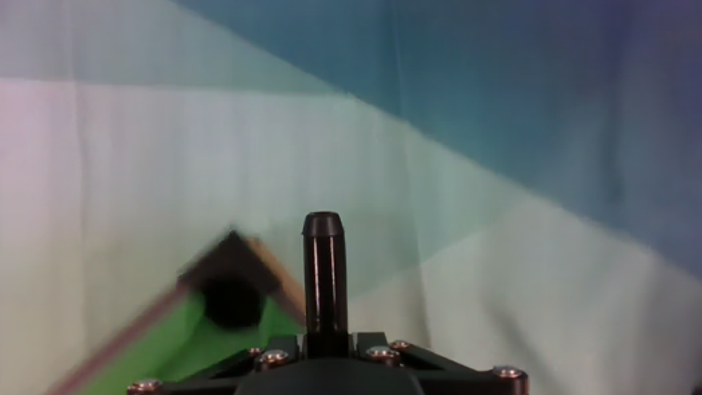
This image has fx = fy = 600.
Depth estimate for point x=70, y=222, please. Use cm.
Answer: About 38.2 cm from the camera.
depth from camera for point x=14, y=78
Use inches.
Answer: Somewhere near 15.4 in.
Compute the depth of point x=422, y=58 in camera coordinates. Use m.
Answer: Estimated at 0.391 m.
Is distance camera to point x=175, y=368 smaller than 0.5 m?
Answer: yep
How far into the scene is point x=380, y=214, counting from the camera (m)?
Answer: It's 0.382 m away.
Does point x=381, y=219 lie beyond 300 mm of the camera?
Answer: yep
